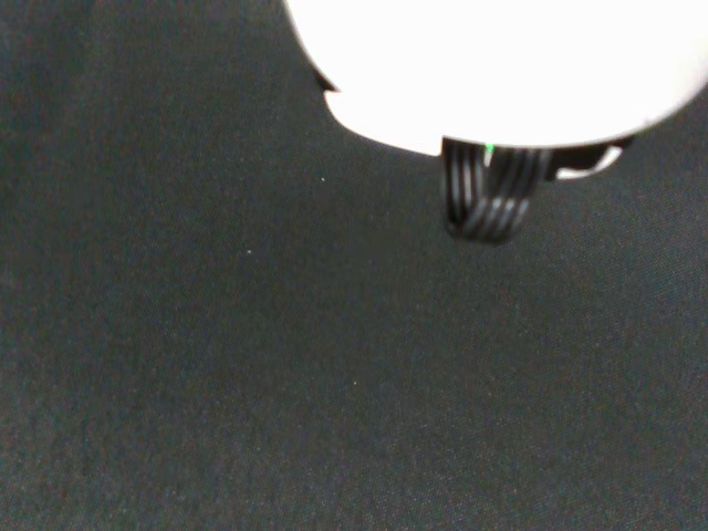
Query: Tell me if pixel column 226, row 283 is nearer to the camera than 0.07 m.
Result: No.
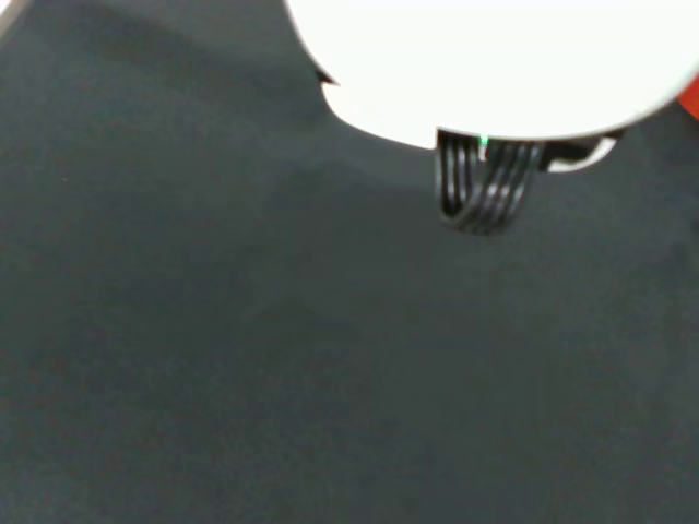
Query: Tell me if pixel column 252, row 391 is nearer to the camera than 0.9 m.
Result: Yes.
